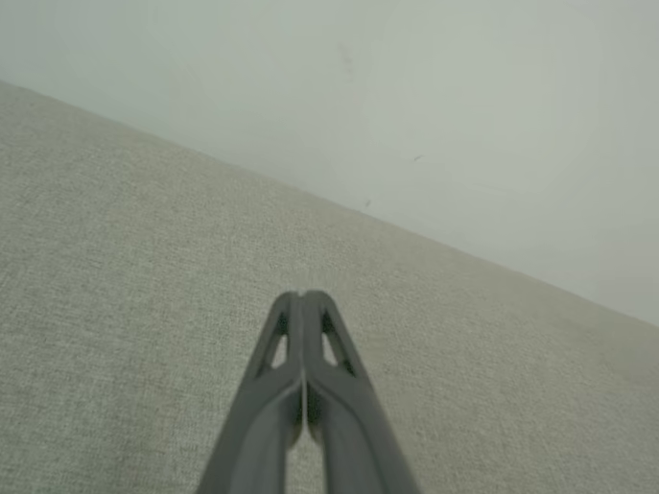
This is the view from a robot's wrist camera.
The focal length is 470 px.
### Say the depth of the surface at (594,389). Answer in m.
Around 0.344 m.

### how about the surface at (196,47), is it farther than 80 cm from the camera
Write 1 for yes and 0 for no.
0

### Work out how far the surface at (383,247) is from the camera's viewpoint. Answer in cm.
Estimated at 38.9 cm.

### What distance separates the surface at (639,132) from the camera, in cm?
Roughly 74.2 cm from the viewpoint.

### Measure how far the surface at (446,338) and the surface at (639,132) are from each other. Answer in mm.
Looks like 630 mm.

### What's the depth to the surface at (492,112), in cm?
Maybe 69.3 cm.

